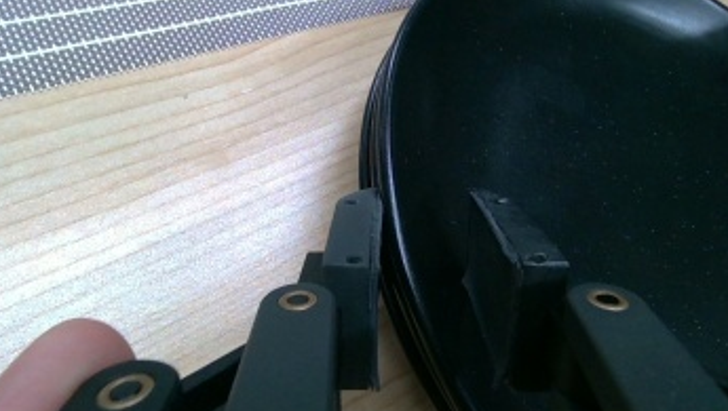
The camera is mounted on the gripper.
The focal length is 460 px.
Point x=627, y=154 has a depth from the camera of 19 centimeters.
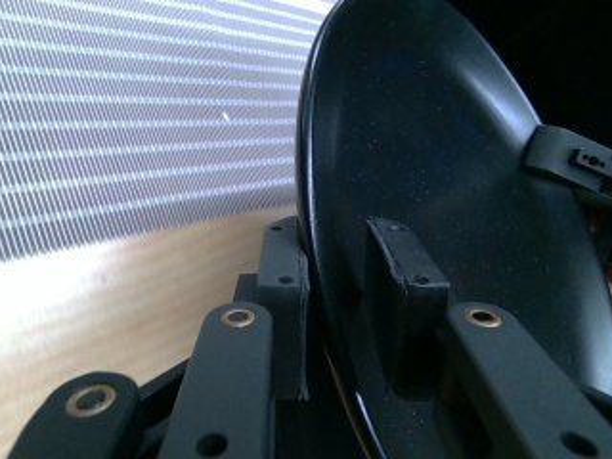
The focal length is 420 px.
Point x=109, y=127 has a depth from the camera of 18 centimeters.
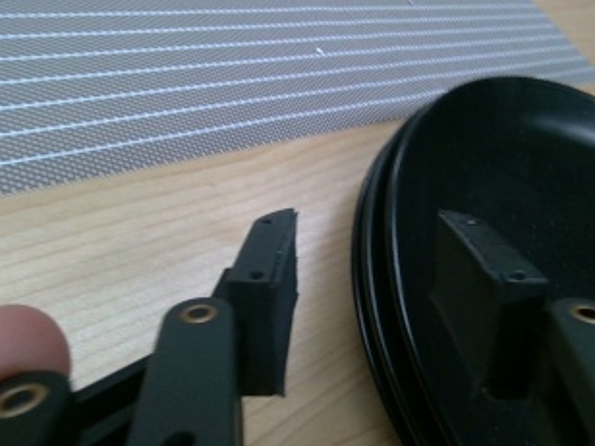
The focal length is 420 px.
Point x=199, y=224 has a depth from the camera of 16 centimeters.
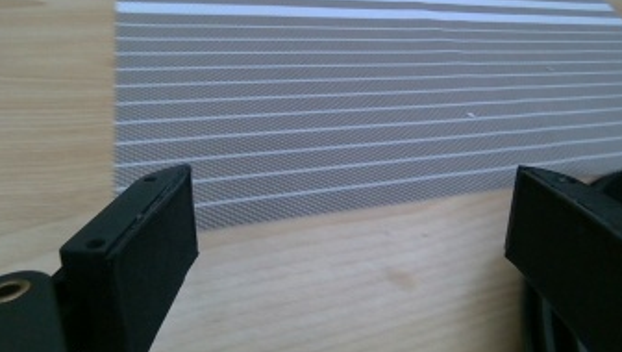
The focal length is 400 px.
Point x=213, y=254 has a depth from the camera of 17 centimeters.
